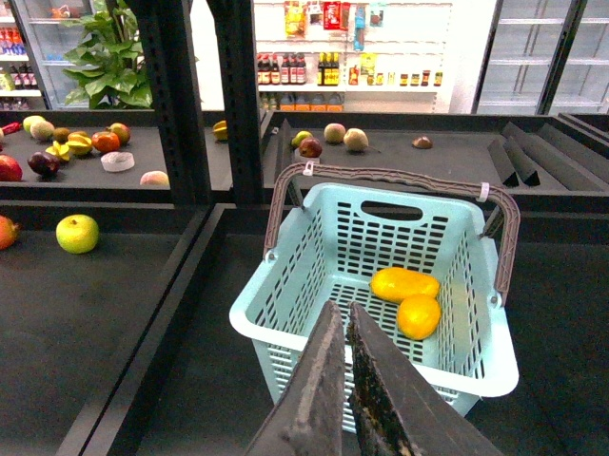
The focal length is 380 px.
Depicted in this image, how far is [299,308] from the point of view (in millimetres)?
595

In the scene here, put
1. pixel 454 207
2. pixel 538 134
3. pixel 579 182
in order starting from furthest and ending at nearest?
pixel 538 134 → pixel 579 182 → pixel 454 207

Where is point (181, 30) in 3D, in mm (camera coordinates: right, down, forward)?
(-238, -395, 733)

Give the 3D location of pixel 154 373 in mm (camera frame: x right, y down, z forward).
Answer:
(-208, 196, 527)

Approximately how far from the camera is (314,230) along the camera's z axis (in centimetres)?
65.2

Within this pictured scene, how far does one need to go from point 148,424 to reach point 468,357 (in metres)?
0.42

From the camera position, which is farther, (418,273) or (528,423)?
(418,273)

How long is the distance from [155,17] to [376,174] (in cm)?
54.3

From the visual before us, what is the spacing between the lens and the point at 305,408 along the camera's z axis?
0.07m

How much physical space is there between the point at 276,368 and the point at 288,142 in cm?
111.5

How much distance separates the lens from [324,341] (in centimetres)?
8.4

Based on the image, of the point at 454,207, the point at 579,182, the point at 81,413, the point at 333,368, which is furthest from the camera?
the point at 579,182

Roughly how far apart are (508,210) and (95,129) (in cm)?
172.4

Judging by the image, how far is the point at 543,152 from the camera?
129.6cm

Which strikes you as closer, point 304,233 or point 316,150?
point 304,233

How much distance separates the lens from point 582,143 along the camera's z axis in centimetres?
133.9

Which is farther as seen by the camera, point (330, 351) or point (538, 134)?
point (538, 134)

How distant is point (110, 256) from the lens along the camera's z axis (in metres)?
0.84

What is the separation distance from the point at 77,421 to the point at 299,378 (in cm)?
50.6

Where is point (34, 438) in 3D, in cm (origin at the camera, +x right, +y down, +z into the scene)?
(-34.3, 26.2, 48.1)

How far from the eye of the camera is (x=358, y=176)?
1.503 feet

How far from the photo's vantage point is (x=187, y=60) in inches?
30.03

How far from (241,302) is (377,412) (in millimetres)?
370
